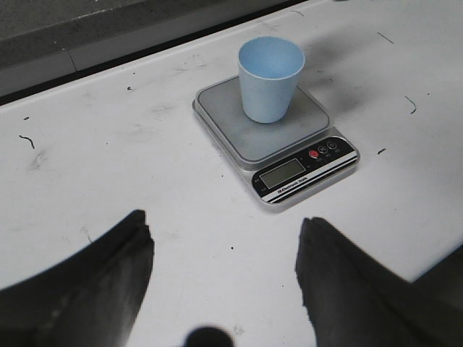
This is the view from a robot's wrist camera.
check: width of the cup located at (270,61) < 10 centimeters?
Yes

